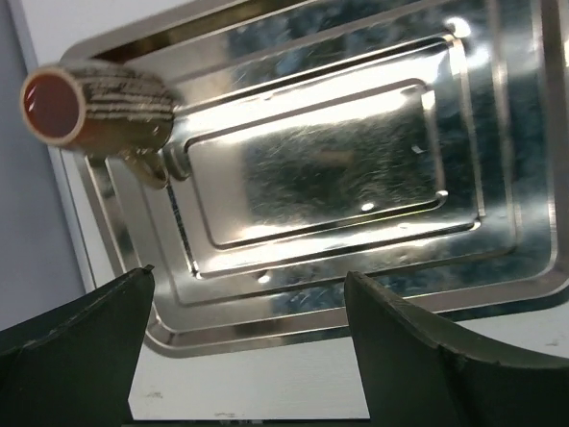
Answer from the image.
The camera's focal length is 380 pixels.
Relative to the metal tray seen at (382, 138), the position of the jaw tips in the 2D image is lower.
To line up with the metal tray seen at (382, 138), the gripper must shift right.
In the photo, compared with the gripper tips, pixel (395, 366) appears lower.
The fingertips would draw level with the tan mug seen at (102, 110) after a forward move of 11 cm.
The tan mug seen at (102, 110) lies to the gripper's left.
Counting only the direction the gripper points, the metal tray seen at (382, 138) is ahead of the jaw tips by 14 cm.
